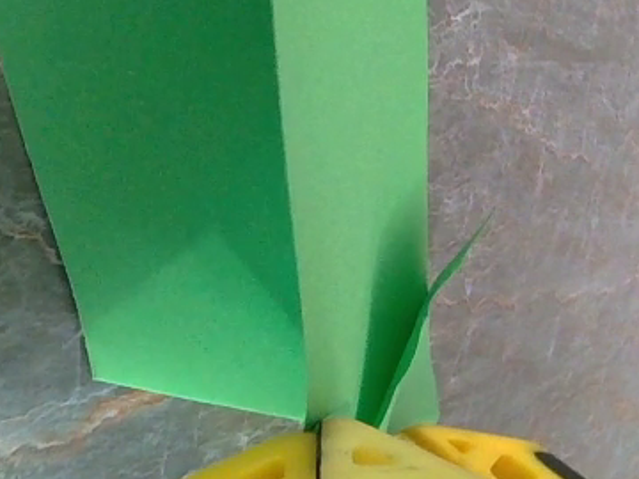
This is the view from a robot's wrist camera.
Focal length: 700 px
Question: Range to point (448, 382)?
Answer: It's roughly 0.225 meters from the lens.

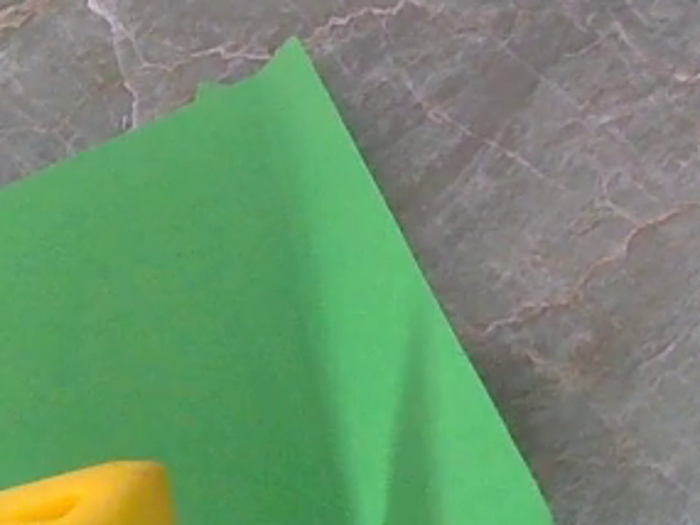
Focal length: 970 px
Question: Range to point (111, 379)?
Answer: It's roughly 0.181 meters from the lens.

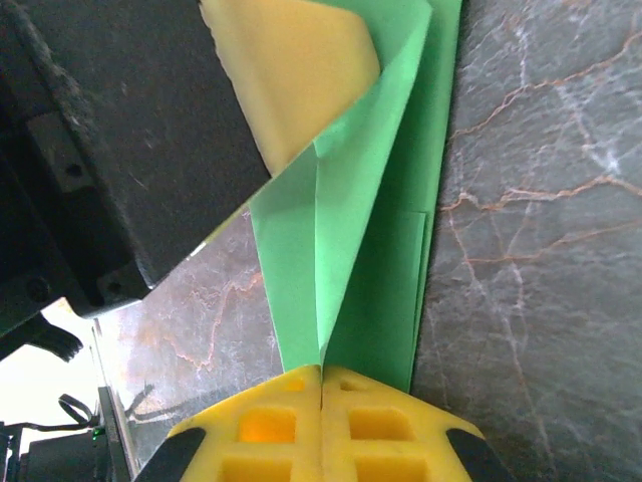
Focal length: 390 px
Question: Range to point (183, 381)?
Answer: It's roughly 0.221 meters from the lens.

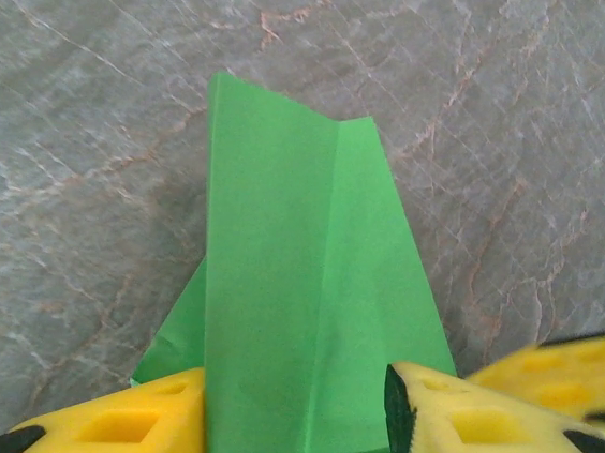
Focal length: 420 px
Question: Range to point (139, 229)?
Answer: It's roughly 0.114 meters from the lens.

